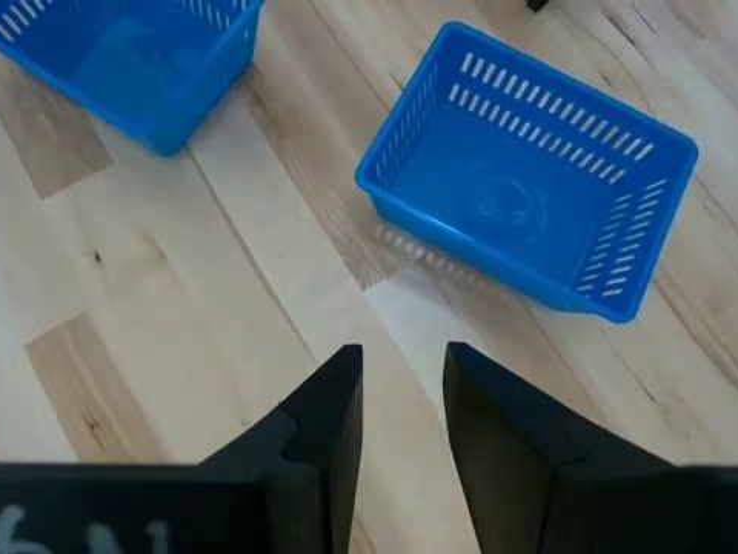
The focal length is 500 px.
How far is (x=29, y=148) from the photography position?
309mm

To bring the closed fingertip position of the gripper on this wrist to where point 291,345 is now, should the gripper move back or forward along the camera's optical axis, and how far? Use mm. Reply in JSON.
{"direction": "forward", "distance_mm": 181}

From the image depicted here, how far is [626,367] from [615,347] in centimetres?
1.3

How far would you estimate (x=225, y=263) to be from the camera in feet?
0.982

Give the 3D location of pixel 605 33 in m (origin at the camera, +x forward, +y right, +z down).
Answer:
(0.359, 0.169, -0.175)

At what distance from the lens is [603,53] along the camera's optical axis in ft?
1.163

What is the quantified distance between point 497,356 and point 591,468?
0.246 metres

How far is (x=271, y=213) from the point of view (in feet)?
1.015

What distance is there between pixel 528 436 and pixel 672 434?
28.5 centimetres

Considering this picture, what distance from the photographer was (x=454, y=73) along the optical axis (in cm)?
30.7

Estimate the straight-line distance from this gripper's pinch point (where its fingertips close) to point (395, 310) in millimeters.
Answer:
191

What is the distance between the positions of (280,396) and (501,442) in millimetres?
226

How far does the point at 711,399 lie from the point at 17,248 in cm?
42.6

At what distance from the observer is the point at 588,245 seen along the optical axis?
1.037ft

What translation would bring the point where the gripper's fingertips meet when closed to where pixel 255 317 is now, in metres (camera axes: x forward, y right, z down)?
(0.184, -0.075, 0.005)

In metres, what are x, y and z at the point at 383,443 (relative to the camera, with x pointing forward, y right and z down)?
(0.281, 0.008, 0.094)

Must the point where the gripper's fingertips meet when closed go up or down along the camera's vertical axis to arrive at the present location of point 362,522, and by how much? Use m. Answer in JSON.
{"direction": "down", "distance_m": 0.114}

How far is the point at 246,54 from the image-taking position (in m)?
0.316

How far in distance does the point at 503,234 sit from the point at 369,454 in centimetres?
15.6

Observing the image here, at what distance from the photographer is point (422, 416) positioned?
0.937 ft

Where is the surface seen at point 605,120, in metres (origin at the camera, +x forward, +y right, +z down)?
(0.286, 0.135, -0.089)

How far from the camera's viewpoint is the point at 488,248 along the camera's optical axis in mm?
253
